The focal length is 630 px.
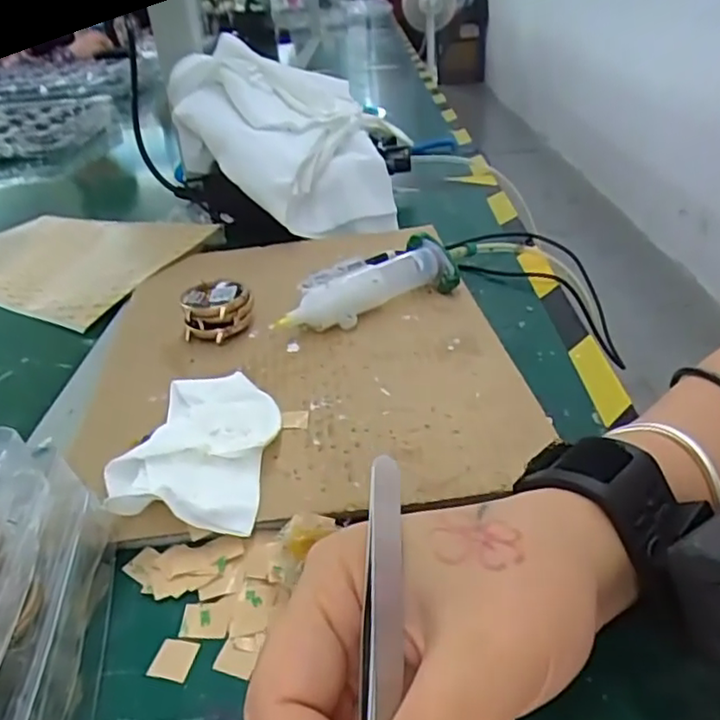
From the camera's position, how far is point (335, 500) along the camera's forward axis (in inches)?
11.54

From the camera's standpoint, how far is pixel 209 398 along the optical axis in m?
0.351

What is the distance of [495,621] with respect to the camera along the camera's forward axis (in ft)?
0.500

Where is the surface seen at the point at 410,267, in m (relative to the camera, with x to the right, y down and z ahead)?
(0.036, -0.066, 0.454)

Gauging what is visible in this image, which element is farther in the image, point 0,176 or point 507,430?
point 0,176

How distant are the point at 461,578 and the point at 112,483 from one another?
20.1 centimetres

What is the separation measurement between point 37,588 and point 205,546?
0.068 m

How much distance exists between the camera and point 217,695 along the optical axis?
0.228 meters

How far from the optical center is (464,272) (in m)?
0.505

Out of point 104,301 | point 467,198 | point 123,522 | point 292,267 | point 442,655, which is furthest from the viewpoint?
point 467,198

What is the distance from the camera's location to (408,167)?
694 millimetres

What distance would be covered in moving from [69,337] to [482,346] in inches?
12.11

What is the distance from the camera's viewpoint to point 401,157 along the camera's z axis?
69.6cm

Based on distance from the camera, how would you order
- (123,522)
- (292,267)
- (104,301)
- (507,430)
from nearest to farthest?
1. (123,522)
2. (507,430)
3. (104,301)
4. (292,267)

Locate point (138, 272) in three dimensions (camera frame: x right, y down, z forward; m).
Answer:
(-0.187, -0.074, 0.535)

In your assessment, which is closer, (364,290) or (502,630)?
(502,630)

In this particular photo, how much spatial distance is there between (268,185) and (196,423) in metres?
0.287

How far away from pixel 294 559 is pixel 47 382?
281 mm

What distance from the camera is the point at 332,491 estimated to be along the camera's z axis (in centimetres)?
29.7

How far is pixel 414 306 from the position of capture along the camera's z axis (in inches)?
17.67

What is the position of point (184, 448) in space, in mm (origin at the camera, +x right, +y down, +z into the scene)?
(-86, 43, 310)

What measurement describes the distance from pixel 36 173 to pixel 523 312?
0.957 metres

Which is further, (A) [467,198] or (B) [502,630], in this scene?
(A) [467,198]
